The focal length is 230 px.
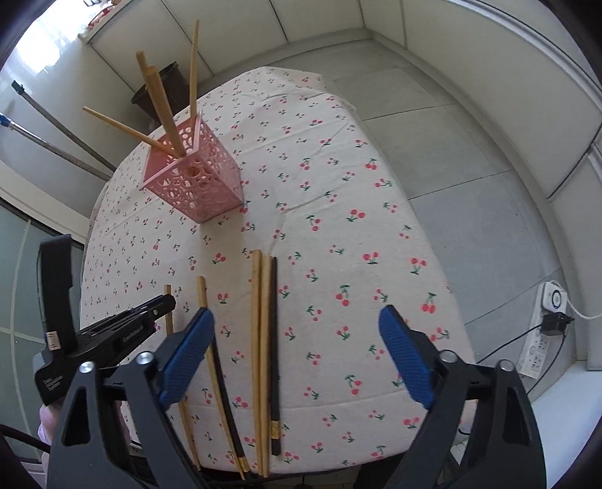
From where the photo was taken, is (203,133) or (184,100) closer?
(203,133)

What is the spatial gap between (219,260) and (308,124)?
20.8 centimetres

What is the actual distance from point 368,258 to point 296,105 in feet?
0.844

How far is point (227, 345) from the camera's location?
21.0 cm

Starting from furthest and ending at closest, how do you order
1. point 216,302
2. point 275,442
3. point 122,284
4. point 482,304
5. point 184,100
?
point 184,100
point 482,304
point 122,284
point 216,302
point 275,442

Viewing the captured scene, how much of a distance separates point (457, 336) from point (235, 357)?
20.4 cm

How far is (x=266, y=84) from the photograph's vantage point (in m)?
0.342

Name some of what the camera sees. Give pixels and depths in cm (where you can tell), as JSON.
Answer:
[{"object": "holder", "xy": [196, 184], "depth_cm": 21.2}, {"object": "dark chopstick", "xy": [274, 338], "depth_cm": 19.9}, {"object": "white power strip", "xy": [541, 331]}, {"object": "dark bin", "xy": [165, 83]}]

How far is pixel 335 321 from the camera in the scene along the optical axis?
7.45 inches

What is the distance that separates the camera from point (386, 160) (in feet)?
1.719

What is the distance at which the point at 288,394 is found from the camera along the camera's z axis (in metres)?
0.177

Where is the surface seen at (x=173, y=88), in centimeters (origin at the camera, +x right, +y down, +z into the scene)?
(-50.1, -65.2, 67.5)

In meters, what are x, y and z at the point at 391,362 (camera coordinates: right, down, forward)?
(0.077, 0.093, 0.162)

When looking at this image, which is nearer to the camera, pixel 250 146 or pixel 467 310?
pixel 250 146

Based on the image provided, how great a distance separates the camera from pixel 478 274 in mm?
371

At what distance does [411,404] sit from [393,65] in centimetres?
106.5

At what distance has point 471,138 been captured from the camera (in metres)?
0.468

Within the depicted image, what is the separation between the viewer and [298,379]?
18.0 cm
